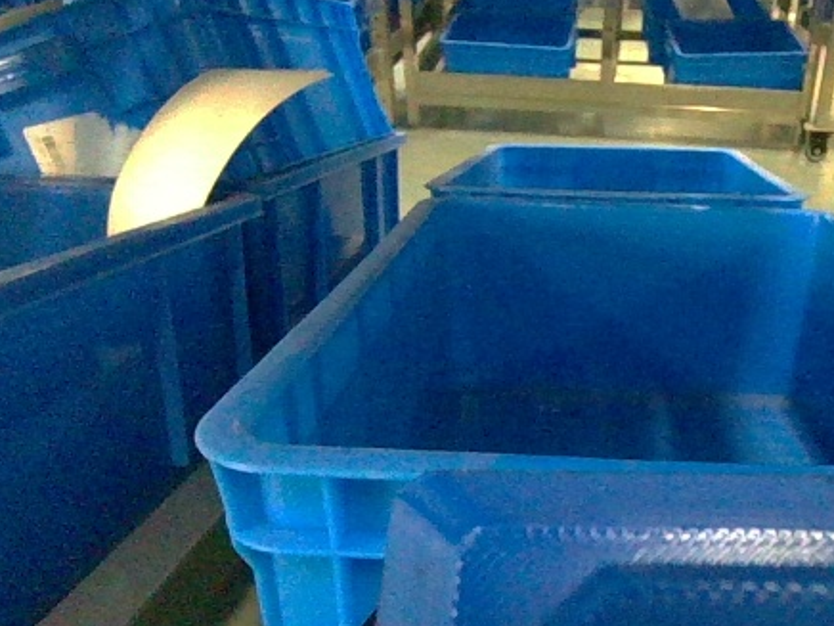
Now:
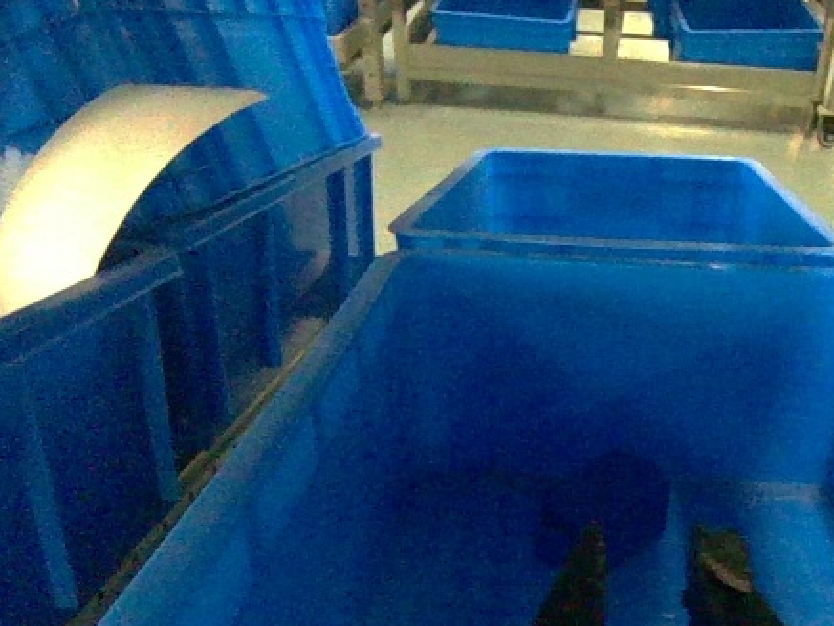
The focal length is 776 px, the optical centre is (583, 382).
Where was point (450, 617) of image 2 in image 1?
hidden
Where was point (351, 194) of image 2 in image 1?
[381, 180]
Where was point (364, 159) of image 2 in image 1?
[392, 152]
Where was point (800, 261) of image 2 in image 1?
[763, 204]
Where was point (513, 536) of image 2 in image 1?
[531, 427]
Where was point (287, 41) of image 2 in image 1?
[330, 47]
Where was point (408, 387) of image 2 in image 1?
[444, 308]
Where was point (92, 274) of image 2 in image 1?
[202, 205]
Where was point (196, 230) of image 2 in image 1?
[268, 186]
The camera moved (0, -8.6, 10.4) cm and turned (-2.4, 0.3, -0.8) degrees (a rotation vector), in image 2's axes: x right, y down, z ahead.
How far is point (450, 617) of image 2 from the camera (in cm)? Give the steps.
Same point in image 1: hidden, so can't triangulate
Estimated depth ~ 40.6 cm
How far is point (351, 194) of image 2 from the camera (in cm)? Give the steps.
Same point in image 1: (381, 180)
Lens distortion: small
With the camera's turn undone = (381, 180) rotated by (2.4, -0.3, 0.8) degrees = (377, 142)
Shift in y = 142 - 194 = -52 px
Pixels from centre = 142 - 382 = -240 px
Depth = (focal length * move down - pixels from centre * move ahead) / shift = (776 * (-8.6) - (-240) * 10.4) / (-52) = (-6673.6 - (-2496)) / (-52) = -4177.6 / (-52) = 80.3 cm
